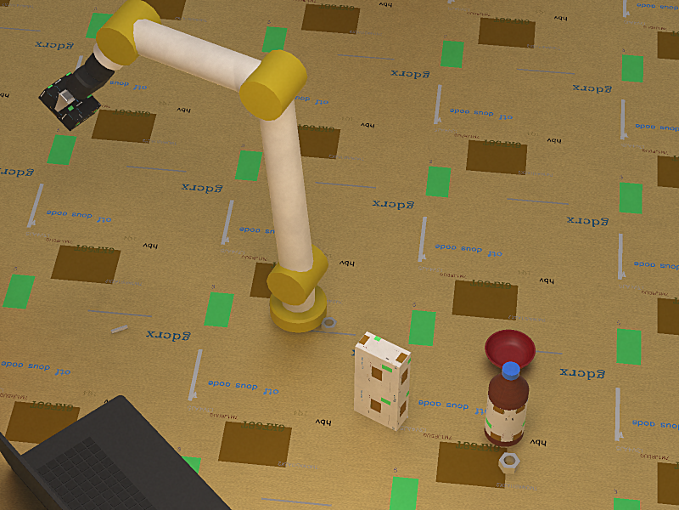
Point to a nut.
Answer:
(509, 467)

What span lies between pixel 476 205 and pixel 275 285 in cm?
50.6

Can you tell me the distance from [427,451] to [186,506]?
0.435 metres

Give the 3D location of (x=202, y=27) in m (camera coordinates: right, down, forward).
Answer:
(-0.296, -0.491, 4.046)

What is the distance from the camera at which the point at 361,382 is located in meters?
3.280

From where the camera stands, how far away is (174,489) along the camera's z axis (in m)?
3.222

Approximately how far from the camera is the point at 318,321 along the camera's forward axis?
3470 millimetres

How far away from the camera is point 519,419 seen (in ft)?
10.667

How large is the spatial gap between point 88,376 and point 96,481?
24.3 cm

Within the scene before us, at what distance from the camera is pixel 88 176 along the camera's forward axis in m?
3.743

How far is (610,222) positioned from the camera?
3.666 metres

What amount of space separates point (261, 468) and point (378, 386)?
249 mm

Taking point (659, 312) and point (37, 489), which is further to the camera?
point (659, 312)

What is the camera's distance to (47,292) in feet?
11.601

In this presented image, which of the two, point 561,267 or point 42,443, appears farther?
point 561,267

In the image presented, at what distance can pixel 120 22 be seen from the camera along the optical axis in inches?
127.39

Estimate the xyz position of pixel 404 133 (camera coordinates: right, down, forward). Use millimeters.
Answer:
(133, -247, 3829)

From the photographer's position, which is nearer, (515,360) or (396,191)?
(515,360)
